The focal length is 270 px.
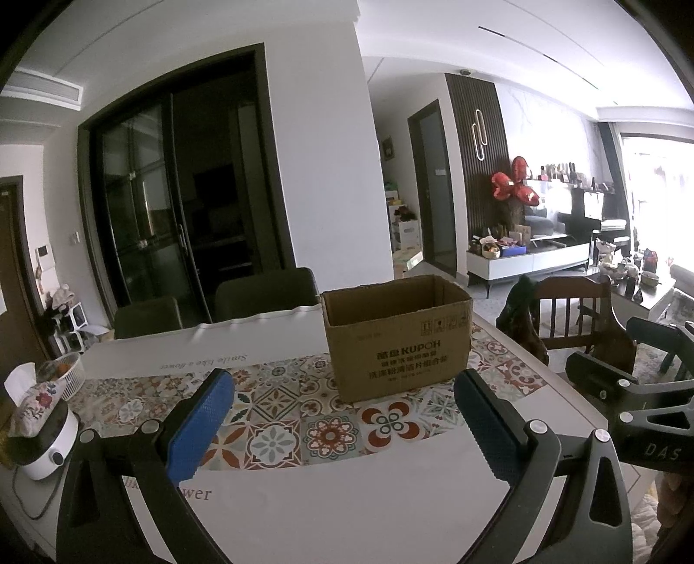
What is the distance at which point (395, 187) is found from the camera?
4.078m

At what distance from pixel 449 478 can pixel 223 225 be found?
175.3 centimetres

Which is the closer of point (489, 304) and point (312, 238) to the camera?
point (312, 238)

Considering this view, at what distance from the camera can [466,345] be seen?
403 mm

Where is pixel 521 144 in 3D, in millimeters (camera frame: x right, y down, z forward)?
(2027, -1720, 2177)

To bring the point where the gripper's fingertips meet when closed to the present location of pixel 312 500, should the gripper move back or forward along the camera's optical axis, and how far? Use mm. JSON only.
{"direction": "forward", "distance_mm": 126}

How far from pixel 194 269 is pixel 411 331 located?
1.639 metres

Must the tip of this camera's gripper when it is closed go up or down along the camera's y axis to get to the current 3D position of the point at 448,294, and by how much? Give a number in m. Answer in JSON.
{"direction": "up", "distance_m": 0.036}

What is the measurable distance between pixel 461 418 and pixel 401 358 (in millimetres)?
137

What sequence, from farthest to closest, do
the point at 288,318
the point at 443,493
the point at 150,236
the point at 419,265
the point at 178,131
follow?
the point at 419,265
the point at 150,236
the point at 178,131
the point at 288,318
the point at 443,493

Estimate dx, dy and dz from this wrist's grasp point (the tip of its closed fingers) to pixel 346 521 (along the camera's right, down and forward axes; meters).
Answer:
(0.003, 0.224, 0.093)

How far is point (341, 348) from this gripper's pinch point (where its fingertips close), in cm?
24.8

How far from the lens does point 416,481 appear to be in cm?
26.3

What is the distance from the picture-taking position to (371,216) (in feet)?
5.071

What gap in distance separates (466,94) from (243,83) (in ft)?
7.057

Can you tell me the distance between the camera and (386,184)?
4170mm

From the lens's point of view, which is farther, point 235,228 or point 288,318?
point 235,228

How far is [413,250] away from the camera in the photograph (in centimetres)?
235.2

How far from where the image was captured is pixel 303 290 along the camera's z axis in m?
0.888

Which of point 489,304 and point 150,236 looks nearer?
point 150,236

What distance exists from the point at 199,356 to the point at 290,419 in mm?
376

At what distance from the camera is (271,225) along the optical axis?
157.1 cm

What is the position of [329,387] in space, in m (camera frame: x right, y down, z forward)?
(-0.027, 0.169, 0.470)

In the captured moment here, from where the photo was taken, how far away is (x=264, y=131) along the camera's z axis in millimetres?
1271

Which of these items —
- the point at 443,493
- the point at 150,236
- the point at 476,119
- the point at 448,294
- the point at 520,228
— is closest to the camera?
the point at 443,493

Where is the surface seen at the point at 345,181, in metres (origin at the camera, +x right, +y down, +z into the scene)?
(0.007, -0.654, 1.449)

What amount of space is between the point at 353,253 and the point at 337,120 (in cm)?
82.1
